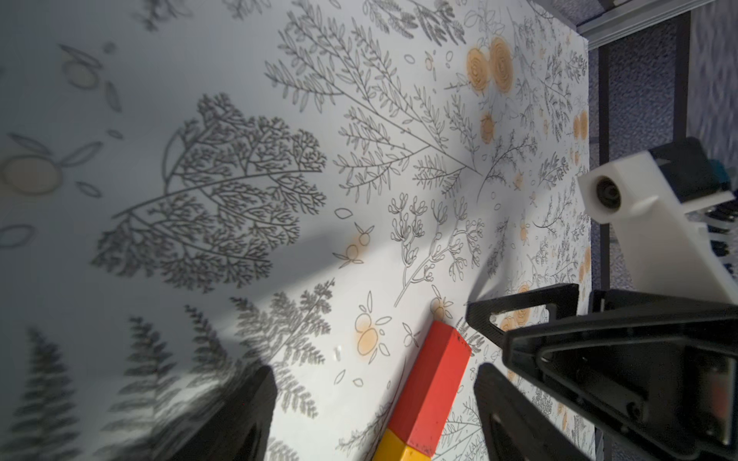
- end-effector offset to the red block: right 0.032 m, down 0.046 m, forward 0.028 m
